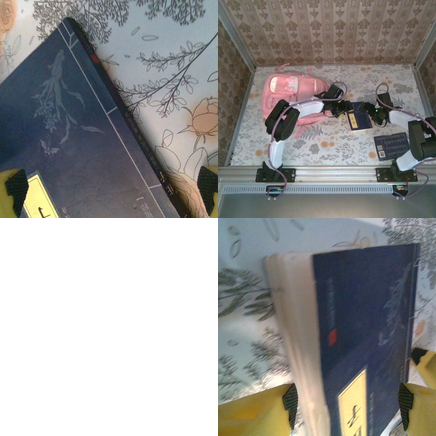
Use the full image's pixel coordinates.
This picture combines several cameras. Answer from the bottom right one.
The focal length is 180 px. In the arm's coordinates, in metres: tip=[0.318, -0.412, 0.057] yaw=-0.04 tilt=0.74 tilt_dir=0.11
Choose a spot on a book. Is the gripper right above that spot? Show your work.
Book: pixel (365, 331)
Going straight down, the gripper lands at: (338, 385)
Gap right in the image ≈ 0.026 m
Gap up in the image ≈ 0.024 m
Image right, in the arm's axes = (cos(yaw), sin(yaw)) = (cos(-0.04), sin(-0.04)) = (0.999, -0.040)
Image up, in the arm's axes = (-sin(yaw), cos(yaw)) = (0.040, 0.999)
Move = gap right × image right + gap up × image up = 0.026 × (0.999, -0.040) + 0.024 × (0.040, 0.999) = (0.027, 0.023) m
New position = tip + move = (0.318, -0.412) + (0.027, 0.023) = (0.345, -0.389) m
Length of the move = √(0.027² + 0.023²) = 0.035 m
Lined up (within 0.02 m)? 0.035 ≥ 0.02, so no
